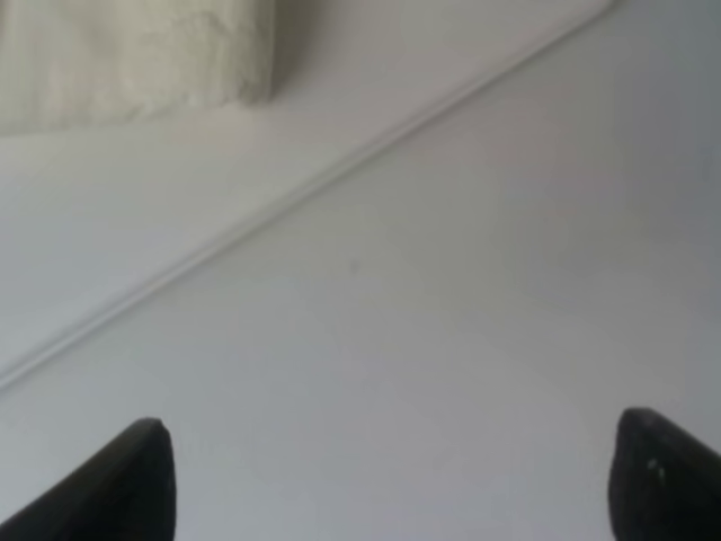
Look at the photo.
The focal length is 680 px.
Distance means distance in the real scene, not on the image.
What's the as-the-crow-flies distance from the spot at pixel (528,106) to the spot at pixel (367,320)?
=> Approx. 115 mm.
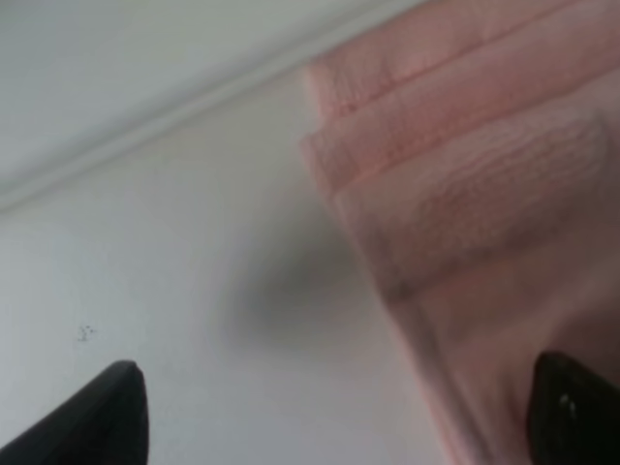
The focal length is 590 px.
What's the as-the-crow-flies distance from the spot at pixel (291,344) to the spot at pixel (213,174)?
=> Approx. 44 mm.
